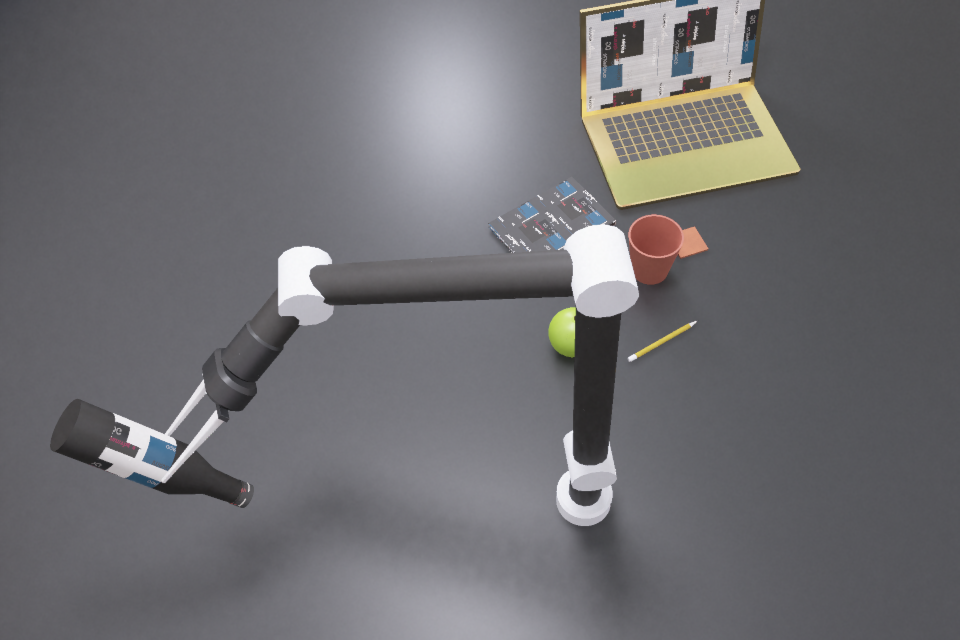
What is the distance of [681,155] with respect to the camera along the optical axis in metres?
1.65

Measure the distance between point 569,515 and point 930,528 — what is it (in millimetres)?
490

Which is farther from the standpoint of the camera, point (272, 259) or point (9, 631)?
point (272, 259)

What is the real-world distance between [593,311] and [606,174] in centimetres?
81.8

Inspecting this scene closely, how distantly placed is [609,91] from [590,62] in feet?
0.24

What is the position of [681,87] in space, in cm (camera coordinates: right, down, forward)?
(36.5, -42.1, 171.5)

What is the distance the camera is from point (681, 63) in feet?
5.52

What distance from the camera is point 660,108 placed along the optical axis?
67.61 inches

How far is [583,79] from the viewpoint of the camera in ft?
5.45

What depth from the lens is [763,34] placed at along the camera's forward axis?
6.026 feet

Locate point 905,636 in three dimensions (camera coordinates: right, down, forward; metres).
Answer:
(0.542, 0.403, 1.208)

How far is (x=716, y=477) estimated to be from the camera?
133.5 cm

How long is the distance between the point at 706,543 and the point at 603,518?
0.464 ft

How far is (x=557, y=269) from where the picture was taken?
0.86 meters

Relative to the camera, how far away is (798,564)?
1263 mm

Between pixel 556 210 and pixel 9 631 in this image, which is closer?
pixel 9 631

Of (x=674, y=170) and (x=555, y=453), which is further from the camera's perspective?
(x=674, y=170)
